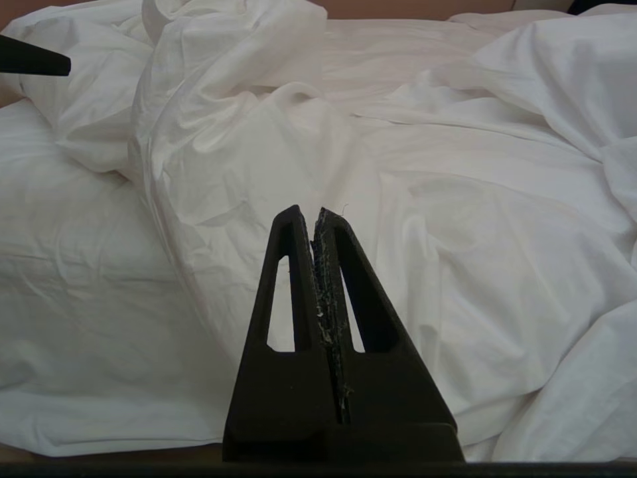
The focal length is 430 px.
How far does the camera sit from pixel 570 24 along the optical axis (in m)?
0.528

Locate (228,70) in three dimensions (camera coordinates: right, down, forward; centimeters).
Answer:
(-6.4, -11.8, 29.4)

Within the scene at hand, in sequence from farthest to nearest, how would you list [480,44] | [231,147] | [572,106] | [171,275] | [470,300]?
1. [480,44]
2. [572,106]
3. [171,275]
4. [470,300]
5. [231,147]

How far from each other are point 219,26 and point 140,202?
0.214 metres

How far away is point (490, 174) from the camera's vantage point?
16.84 inches

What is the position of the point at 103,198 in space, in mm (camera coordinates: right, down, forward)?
(-237, -44, 450)

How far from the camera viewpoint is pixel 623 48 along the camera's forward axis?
1.536 ft

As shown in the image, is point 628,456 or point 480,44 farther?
point 480,44

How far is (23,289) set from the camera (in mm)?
424

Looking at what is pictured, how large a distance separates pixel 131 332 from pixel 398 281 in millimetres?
299

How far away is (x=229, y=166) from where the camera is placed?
0.908 feet

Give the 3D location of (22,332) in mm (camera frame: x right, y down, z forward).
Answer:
(-333, 105, 449)

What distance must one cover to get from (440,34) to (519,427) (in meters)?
1.222

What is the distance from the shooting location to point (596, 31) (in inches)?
19.91

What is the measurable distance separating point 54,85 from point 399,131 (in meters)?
0.442

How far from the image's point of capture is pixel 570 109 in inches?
19.85

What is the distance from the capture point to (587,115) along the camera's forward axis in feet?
1.612

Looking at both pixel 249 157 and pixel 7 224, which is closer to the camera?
pixel 249 157

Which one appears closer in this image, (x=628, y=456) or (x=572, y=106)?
(x=628, y=456)

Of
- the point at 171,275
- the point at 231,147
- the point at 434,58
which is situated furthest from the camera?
the point at 434,58

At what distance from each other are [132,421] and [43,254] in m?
0.222

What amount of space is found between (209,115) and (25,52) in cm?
12.0

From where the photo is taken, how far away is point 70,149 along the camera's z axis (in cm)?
47.5
